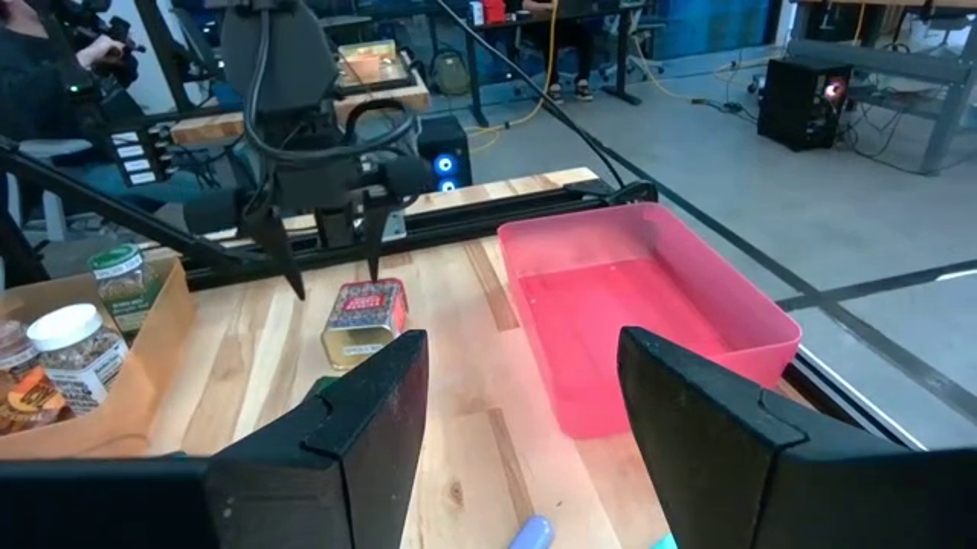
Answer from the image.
**From the wrist camera, does the small tin at pixel <368, 317> show up left or right of the gripper?**
left

**Are my finger tips less than 7 inches off from the jar at pixel <83, 348>?**
no

**Tell me the distance from the viewpoint to the small tin at pixel <368, 317>.**
~18.0 inches

